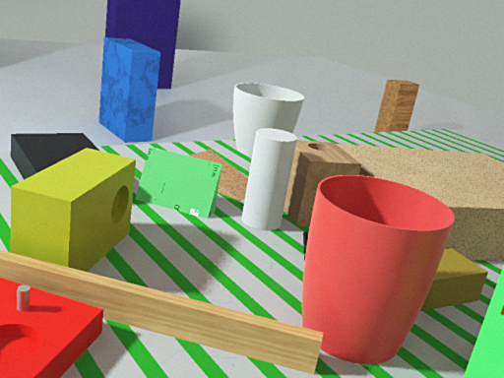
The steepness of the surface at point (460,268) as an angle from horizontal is 0°.
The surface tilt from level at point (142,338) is 0°.
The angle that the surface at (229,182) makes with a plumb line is 74°.
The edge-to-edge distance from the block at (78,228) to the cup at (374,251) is 14.4 centimetres.
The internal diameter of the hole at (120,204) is 3.0 centimetres.
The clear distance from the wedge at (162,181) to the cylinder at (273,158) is 2.6 centimetres.
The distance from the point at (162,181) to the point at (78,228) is 16.2 centimetres.
